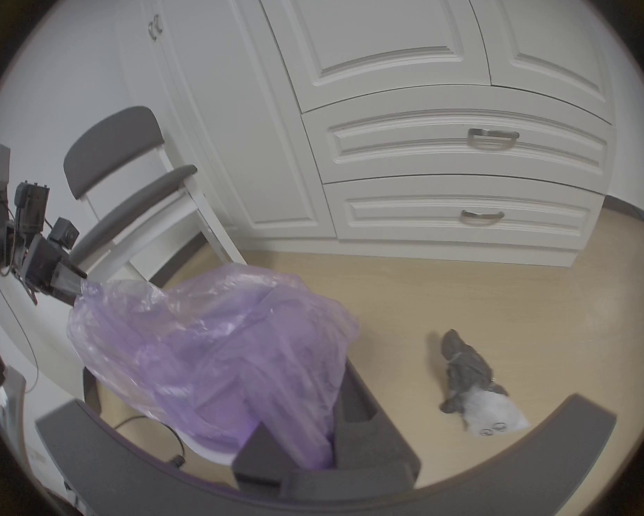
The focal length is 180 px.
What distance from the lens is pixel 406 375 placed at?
0.303 m

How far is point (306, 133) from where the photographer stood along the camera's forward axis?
38.0 cm

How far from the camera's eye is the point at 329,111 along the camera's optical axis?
0.325 metres

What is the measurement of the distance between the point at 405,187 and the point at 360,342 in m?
0.373

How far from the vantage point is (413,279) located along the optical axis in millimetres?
472

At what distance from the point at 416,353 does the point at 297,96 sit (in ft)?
2.012

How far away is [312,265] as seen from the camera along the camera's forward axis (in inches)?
25.25

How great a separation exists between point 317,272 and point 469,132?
0.553 metres

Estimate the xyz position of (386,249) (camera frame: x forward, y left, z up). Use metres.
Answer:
(0.541, -0.198, 0.027)

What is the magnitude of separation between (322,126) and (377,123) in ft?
0.401

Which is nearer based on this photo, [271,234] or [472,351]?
[472,351]

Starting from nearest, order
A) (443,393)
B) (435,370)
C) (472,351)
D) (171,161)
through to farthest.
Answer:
(472,351) < (443,393) < (435,370) < (171,161)

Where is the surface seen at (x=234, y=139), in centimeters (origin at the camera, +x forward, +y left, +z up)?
(44.8, 26.0, 35.0)

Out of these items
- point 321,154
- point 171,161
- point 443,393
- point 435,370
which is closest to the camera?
point 443,393

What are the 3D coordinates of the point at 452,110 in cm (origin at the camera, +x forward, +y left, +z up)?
(23.3, -24.6, 27.5)

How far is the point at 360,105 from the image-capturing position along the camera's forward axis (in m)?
0.296

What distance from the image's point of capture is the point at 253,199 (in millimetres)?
595

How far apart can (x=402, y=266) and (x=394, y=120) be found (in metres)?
0.388

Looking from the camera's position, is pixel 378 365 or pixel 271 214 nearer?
pixel 378 365

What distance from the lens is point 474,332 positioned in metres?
0.311

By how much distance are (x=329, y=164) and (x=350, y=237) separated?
22.7cm

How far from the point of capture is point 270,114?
1.202ft

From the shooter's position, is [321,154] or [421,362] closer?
[421,362]
